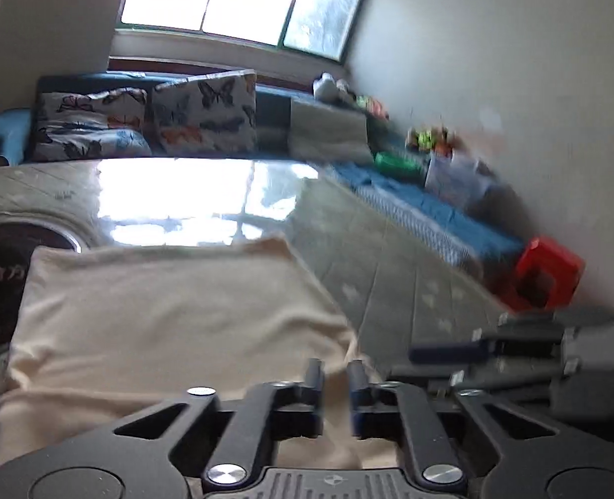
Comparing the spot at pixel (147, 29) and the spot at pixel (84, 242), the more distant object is the spot at pixel (147, 29).
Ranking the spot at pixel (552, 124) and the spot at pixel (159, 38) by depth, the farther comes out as the spot at pixel (159, 38).
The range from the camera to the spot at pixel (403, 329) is 35 cm.
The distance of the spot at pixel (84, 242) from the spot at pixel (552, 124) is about 217 cm.
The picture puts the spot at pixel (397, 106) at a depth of 265 cm.
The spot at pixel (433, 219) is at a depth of 169 cm.
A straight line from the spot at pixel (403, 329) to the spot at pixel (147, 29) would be 284 cm long.
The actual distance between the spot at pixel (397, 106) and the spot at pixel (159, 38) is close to 187 cm.
